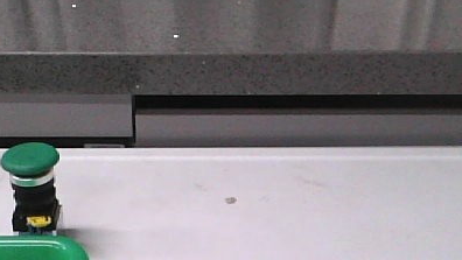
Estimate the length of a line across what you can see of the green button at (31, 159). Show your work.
Physical size ≈ 3.7 cm
Edges: (0, 159), (57, 159)
Apparent size = 57 - 0 = 57 px
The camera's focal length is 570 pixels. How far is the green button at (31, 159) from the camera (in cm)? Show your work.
Distance from the camera = focal length * physical size / apparent size = 570 * 3.7 / 57 = 37.0 cm
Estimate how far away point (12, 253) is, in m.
0.38
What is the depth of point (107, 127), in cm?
55.8
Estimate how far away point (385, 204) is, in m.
0.47
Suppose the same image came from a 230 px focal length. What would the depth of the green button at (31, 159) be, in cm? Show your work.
Distance from the camera = focal length * physical size / apparent size = 230 * 3.7 / 57 = 14.9 cm
